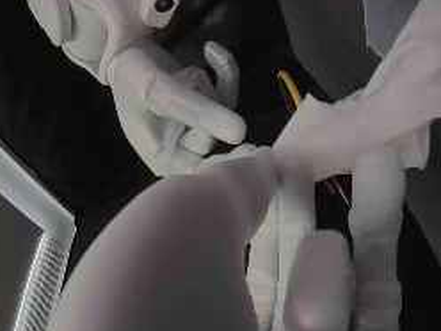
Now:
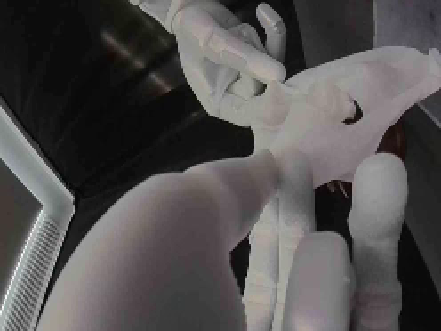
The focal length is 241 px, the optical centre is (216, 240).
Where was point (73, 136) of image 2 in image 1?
[66, 157]
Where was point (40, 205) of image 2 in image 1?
[40, 230]
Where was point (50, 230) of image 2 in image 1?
[54, 253]
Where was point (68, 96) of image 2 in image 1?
[57, 119]
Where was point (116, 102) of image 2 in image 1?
[105, 117]
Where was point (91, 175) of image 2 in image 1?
[89, 192]
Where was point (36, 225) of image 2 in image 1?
[39, 250]
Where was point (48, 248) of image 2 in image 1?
[53, 271]
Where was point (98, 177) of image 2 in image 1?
[97, 193]
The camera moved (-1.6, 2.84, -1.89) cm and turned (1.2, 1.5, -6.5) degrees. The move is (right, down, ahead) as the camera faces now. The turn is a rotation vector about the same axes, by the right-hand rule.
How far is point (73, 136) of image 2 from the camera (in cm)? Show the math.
Match in image 1: (66, 157)
Lens distortion: too large to triangulate
Depth: about 121.5 cm
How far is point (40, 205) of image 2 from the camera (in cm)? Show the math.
Match in image 1: (40, 230)
Lens distortion: too large to triangulate
Depth: about 127.0 cm
